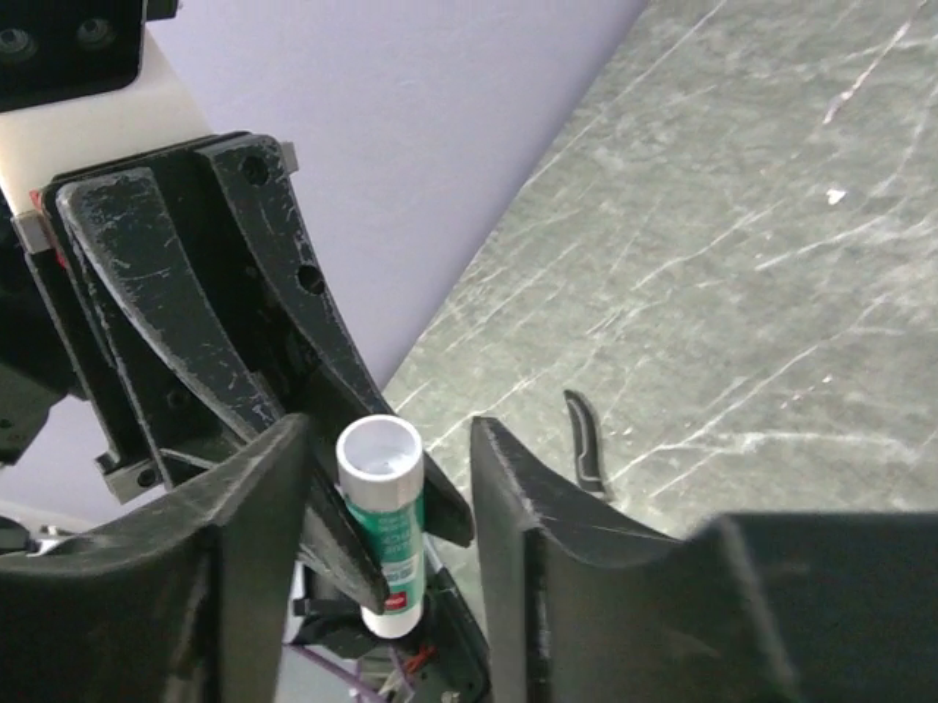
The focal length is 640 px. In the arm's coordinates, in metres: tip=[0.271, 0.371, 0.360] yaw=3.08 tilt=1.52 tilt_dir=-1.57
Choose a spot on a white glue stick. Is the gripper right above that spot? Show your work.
White glue stick: pixel (380, 440)
Going straight down, the gripper lands at: (903, 636)
Offset right in the picture ≈ 0.007 m (measured in the arm's xy plane; from this camera angle, the point appears left of the landing spot)
Offset up in the picture ≈ -0.009 m (measured in the arm's xy plane; from this camera angle, the point appears above the landing spot)
Picture right, in the arm's axes = (cos(yaw), sin(yaw)) = (cos(3.08), sin(3.08)) = (-0.998, 0.062)
Picture up, in the arm's axes = (-sin(yaw), cos(yaw)) = (-0.062, -0.998)
Move = offset right * picture right + offset up * picture up = 0.007 * (-0.998, 0.062) + (-0.009) * (-0.062, -0.998) = (-0.006, 0.009) m
Target = tip + move = (0.271, 0.371) + (-0.006, 0.009) = (0.265, 0.380) m
Distance to move = sqrt((-0.006)^2 + 0.009^2) = 0.011 m
Lined up (within 0.02 m)? 0.011 < 0.02, so yes
